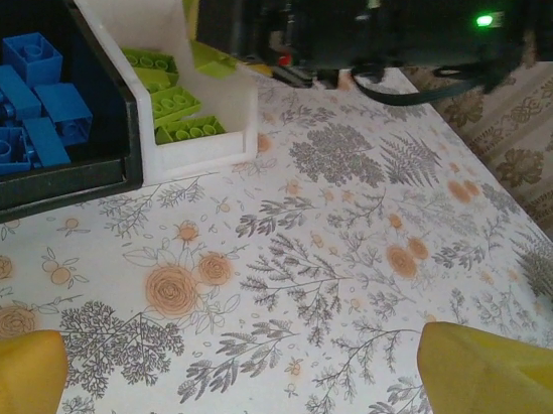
<question>Quick one: is the blue brick at (30, 53) under 20 millimeters wide?</question>
<answer>No.</answer>
<question>How far into the scene is the blue brick at (30, 53), counting from the camera? Reply in plain English.</question>
<answer>It's 317 millimeters away.</answer>
